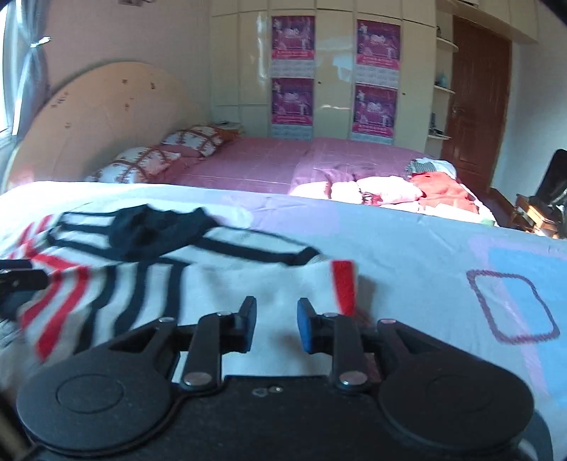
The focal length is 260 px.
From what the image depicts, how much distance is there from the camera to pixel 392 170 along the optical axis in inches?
48.72

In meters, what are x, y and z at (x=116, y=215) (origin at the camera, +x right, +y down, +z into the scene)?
(-0.230, -0.038, 0.327)

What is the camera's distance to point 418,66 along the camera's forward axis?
66.55 inches

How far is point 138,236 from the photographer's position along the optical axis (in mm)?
280

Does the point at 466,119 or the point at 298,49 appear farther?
the point at 466,119

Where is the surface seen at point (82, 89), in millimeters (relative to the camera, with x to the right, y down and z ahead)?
(-967, -755, 879)

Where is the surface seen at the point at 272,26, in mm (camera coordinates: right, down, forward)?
(-43, -1886, 1750)

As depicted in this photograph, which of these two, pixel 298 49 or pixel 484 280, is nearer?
pixel 484 280

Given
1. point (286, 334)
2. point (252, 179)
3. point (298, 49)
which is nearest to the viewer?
point (286, 334)

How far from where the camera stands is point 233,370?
0.154 m

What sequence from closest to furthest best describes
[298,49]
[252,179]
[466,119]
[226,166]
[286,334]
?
[286,334], [252,179], [226,166], [298,49], [466,119]

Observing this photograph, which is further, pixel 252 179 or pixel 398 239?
pixel 252 179

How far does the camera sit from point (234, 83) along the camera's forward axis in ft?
7.000

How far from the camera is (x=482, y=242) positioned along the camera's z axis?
0.932 feet

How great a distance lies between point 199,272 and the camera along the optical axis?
0.225 m

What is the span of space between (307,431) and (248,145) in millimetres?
1836

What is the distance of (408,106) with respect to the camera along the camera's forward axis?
193.7cm

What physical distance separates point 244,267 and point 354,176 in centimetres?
98.8

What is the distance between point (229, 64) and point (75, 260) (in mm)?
2436

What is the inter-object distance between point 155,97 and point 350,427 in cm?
192.2

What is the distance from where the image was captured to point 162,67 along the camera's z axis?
1463mm

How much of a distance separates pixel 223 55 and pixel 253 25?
15.98 inches

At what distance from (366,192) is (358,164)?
0.376 meters
